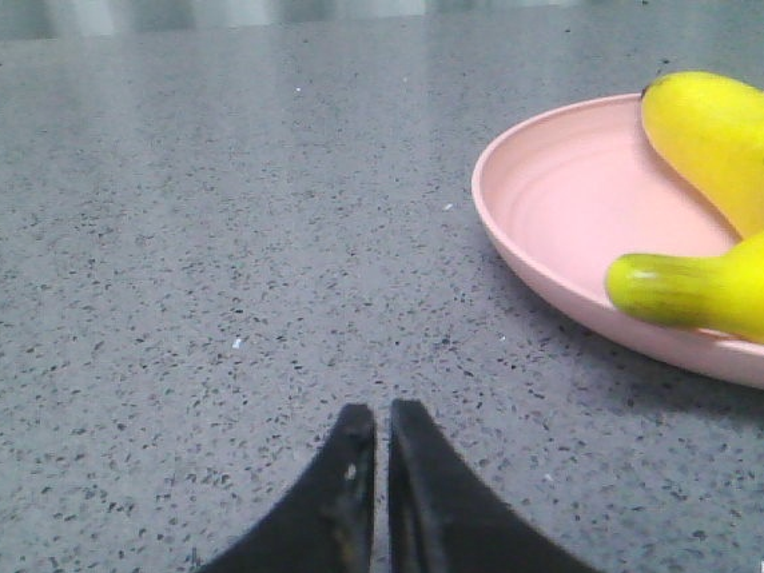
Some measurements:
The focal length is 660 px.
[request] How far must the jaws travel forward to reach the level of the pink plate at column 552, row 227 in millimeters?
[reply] Estimated 161 millimeters.
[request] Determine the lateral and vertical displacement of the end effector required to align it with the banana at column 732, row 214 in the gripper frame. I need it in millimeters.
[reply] Move the gripper 131 millimeters to the right and 14 millimeters up.
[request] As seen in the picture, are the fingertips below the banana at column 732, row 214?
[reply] Yes.
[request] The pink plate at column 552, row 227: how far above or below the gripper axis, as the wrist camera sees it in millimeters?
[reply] Go 3 millimeters up.
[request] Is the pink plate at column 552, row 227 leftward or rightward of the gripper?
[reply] My answer: right.
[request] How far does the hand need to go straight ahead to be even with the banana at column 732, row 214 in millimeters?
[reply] 137 millimeters from the fingertips.
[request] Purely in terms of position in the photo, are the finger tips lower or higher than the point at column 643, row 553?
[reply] The finger tips are higher in the photo.
